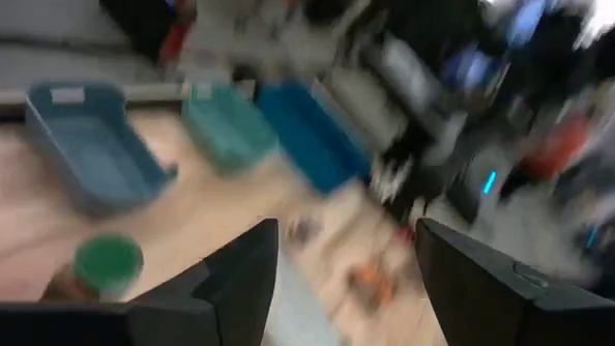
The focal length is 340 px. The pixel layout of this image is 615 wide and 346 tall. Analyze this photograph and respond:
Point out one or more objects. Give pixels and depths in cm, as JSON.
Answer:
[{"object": "green-lidded jar", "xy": [109, 263], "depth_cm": 23.6}]

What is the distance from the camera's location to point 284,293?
42.4 centimetres

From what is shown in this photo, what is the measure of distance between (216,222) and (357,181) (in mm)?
427

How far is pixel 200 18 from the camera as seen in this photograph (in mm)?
2715

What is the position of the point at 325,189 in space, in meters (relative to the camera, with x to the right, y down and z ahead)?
(0.036, 0.031, 0.658)

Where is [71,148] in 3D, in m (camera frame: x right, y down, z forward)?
(-0.266, -0.027, 0.384)

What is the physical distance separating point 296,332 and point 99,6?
90.79 inches

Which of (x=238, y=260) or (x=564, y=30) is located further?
(x=564, y=30)

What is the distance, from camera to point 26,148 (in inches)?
14.06

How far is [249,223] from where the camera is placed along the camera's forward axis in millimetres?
496

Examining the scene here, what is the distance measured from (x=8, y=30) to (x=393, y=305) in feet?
6.26

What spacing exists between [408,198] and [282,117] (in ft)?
1.14

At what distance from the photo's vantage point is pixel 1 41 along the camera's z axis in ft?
4.69

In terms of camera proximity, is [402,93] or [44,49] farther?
[44,49]

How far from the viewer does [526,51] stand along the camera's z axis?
427 millimetres

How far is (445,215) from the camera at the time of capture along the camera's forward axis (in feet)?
3.55

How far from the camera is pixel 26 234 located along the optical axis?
0.31 meters

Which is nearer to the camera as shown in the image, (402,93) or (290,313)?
(290,313)
